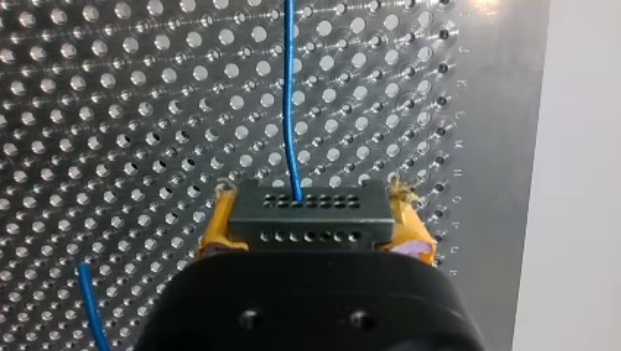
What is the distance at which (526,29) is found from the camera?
0.865ft

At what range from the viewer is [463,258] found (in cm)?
32.5

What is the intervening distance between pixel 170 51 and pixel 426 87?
0.534ft

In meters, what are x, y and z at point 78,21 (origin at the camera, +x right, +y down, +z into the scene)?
(-0.142, -0.098, 0.270)

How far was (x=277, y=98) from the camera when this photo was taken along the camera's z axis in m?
0.284

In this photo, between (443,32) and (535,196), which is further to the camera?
(535,196)

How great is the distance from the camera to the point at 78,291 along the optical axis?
1.145 feet

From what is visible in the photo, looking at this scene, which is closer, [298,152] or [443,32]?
[443,32]

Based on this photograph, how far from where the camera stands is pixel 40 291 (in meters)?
0.350

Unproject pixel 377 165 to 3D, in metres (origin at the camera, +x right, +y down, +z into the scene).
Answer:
(0.047, -0.010, 0.301)

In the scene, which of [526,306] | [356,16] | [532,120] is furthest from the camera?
[526,306]

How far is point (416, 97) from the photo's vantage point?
28.1cm

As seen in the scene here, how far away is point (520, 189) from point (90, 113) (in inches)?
11.64

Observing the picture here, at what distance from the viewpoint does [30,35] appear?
0.274 meters

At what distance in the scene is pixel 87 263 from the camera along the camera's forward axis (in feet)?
1.109

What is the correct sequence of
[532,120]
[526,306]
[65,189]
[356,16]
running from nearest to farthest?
1. [356,16]
2. [532,120]
3. [65,189]
4. [526,306]

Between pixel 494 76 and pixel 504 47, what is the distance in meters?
0.018

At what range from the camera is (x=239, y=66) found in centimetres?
27.7

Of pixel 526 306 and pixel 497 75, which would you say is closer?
pixel 497 75

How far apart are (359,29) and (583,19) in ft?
0.450

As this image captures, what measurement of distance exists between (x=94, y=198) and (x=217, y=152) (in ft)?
0.322

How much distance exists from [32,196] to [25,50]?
4.10 inches

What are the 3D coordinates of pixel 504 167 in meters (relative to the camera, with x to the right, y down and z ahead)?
(0.132, -0.009, 0.297)
